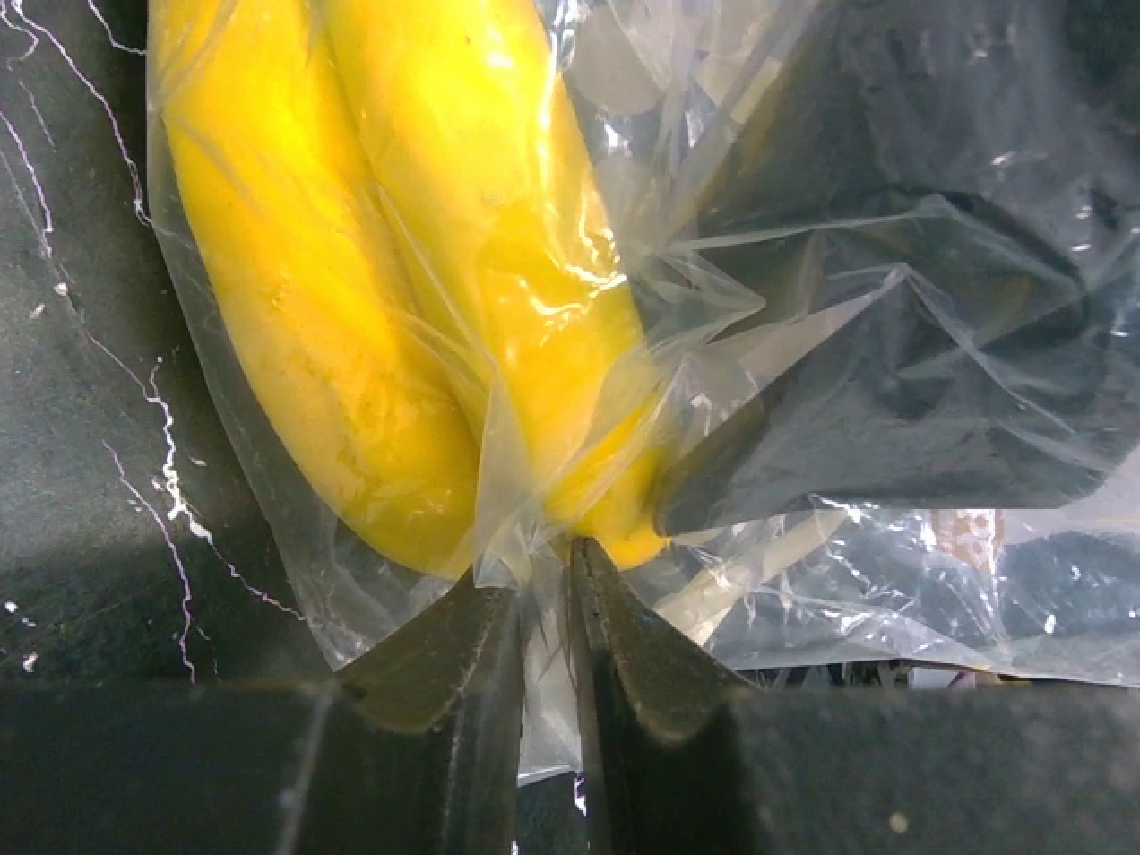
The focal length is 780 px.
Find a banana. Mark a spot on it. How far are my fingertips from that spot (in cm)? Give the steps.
Where the fingertips would meet: pixel (545, 530), depth ≈ 14.9 cm
Banana: pixel (246, 99), depth ≈ 12.0 cm
Forward = object depth - fingertip depth = 12.0 - 14.9 = -2.9 cm
Right of the fingertips ≈ -4.6 cm
Down from the fingertips ≈ -7.1 cm
Distance = √(forward² + right² + down²) = √((-2.9)² + (-4.6)² + (-7.1)²) = 8.9 cm
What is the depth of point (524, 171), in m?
0.122
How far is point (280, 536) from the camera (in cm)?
15.4
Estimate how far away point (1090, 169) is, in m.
0.092
